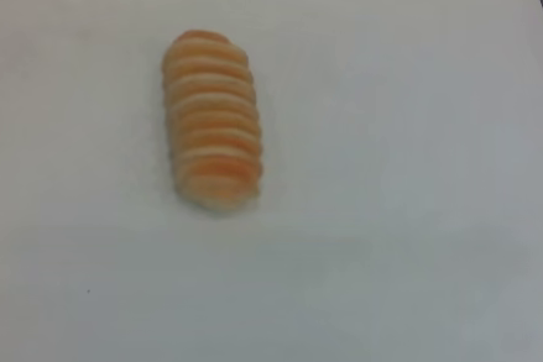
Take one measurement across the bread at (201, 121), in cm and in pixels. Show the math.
Actual size ≈ 6.4 cm
Opposite edges: (165, 126), (259, 115)
Size in the image = √((259 - 165)² + (126 - 115)²) = 95 px
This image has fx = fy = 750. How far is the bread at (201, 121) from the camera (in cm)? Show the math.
Depth = focal length × actual size / size in the image = 750 × 6.4 / 95 = 50.5 cm
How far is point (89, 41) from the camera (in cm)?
57.8
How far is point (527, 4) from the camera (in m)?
0.645
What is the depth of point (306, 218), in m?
0.511
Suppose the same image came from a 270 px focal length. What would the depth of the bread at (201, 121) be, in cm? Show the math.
Depth = focal length × actual size / size in the image = 270 × 6.4 / 95 = 18.2 cm
